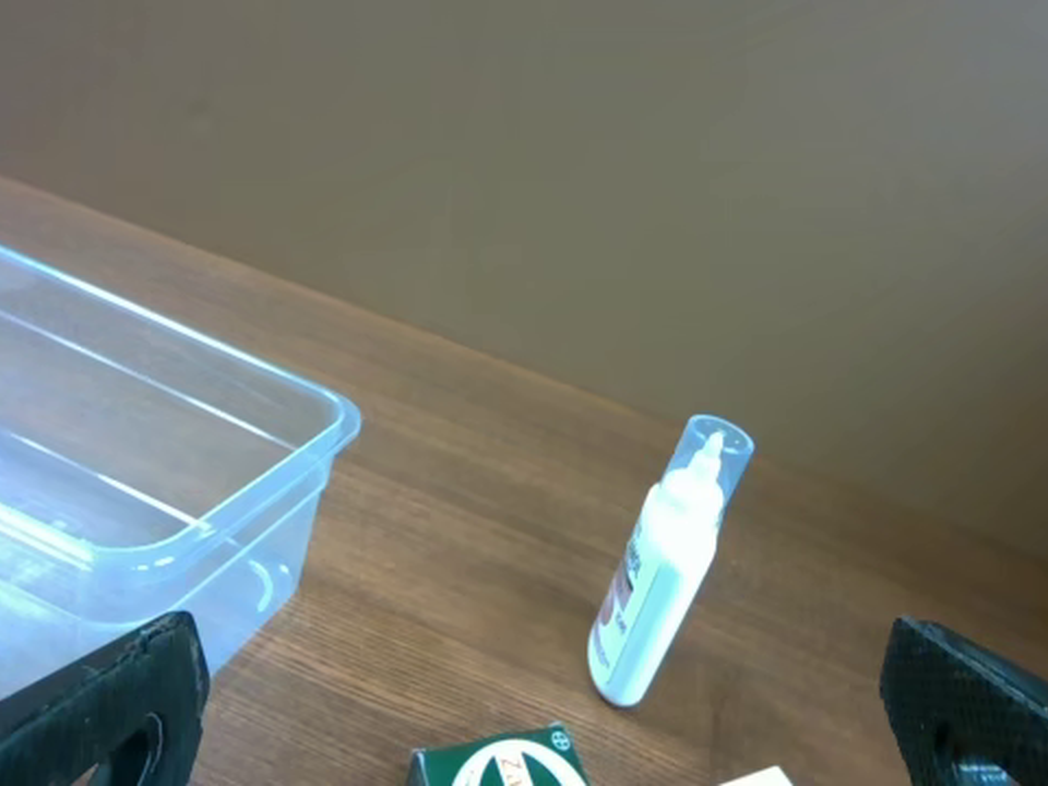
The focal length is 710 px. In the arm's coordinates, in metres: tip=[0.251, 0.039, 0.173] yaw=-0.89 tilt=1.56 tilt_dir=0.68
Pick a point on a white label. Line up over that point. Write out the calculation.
White label: at (636, 575)
Going straight down, the gripper lands: below the image
Gap right in the image ≈ 0.070 m
Gap up in the image ≈ 0.179 m
Image right, in the arm's axes = (cos(yaw), sin(yaw)) = (cos(-0.89), sin(-0.89)) = (0.629, -0.777)
Image up, in the arm's axes = (-sin(yaw), cos(yaw)) = (0.777, 0.629)
Move = gap right · image right + gap up · image up = 0.070 · (0.629, -0.777) + 0.179 · (0.777, 0.629) = (0.183, 0.058) m
Goal = tip + move = (0.251, 0.039) + (0.183, 0.058) = (0.434, 0.097) m
Length of the move = √(0.183² + 0.058²) = 0.192 m
Lined up before moving (within 0.02 m)? 0.192 ≥ 0.02, so no
